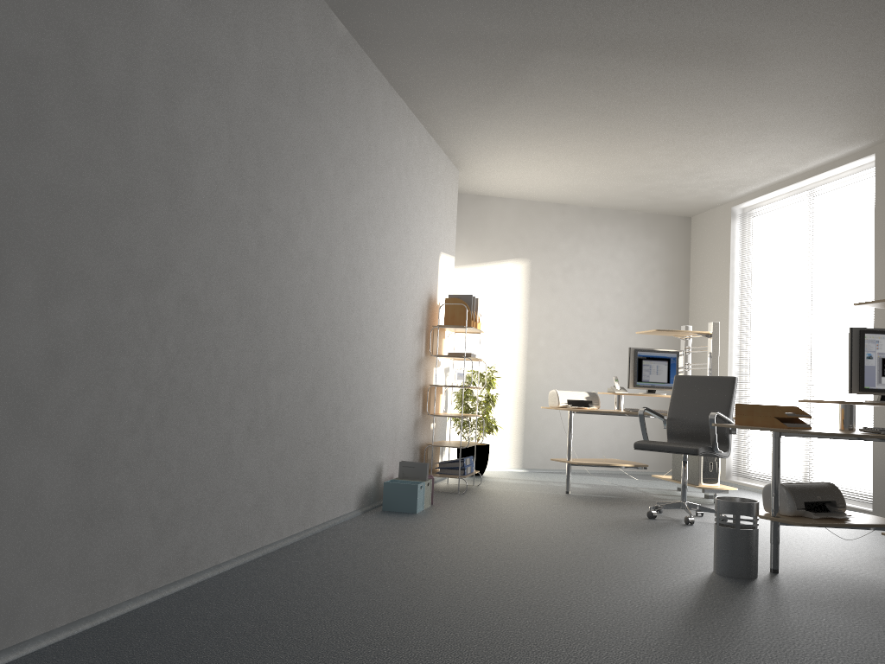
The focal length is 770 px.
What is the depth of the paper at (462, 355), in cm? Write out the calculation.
Opposite edges: (447, 354), (476, 355)
True size ≈ 26.0 cm
Apparent size = √((476 - 447)² + (355 - 354)²) = 29 px
Depth = focal length · true size / apparent size = 770 · 26.0 / 29 = 690.3 cm
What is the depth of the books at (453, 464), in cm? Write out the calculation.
Opposite edges: (438, 470), (474, 463)
True size ≈ 31.9 cm
Apparent size = √((474 - 438)² + (470 - 463)²) = 37 px
Depth = focal length · true size / apparent size = 770 · 31.9 / 37 = 663.9 cm
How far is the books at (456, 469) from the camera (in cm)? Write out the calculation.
Opposite edges: (437, 468), (474, 470)
True size ≈ 32.0 cm
Apparent size = √((474 - 437)² + (470 - 468)²) = 37 px
Depth = focal length · true size / apparent size = 770 · 32.0 / 37 = 665.9 cm
